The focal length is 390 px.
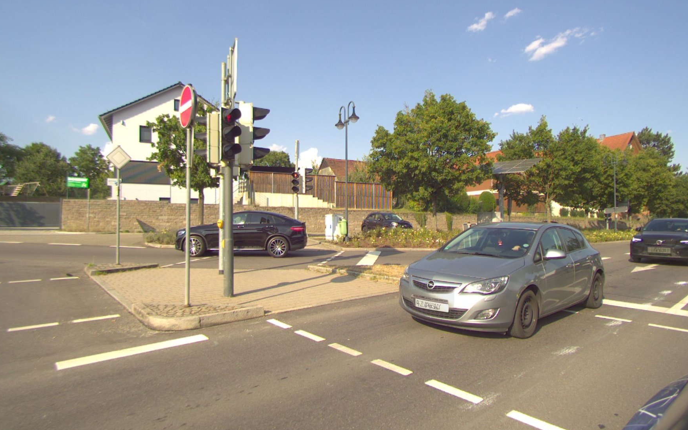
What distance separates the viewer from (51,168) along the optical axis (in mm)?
50585

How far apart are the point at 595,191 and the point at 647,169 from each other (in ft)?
29.4

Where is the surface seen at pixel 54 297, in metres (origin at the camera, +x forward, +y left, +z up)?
(6.83, 5.14, -1.40)

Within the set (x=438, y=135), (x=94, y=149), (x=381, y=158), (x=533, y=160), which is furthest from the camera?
(x=94, y=149)

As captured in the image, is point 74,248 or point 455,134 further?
point 455,134

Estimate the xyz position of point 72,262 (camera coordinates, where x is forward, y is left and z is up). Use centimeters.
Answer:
(1092, 769, -130)

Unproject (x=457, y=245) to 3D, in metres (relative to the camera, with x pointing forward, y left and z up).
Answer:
(6.55, -1.88, -0.48)

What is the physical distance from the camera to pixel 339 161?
6045 centimetres

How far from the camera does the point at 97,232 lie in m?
24.1

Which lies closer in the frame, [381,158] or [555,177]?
[381,158]

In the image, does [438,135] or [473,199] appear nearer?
[438,135]

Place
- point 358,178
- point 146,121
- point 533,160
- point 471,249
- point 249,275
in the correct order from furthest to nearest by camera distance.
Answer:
point 358,178
point 533,160
point 146,121
point 249,275
point 471,249

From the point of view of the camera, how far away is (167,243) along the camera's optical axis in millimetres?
16827

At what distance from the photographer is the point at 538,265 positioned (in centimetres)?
528

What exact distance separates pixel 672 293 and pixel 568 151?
63.9 feet

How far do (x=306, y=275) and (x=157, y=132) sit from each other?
11404 mm

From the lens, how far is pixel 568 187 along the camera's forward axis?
2667cm

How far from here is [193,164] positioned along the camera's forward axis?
6024 mm

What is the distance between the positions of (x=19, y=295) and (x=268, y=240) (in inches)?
287

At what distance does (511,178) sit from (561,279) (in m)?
25.0

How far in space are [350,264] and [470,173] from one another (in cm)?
1224

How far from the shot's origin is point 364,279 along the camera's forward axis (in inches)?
359

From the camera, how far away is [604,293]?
310 inches
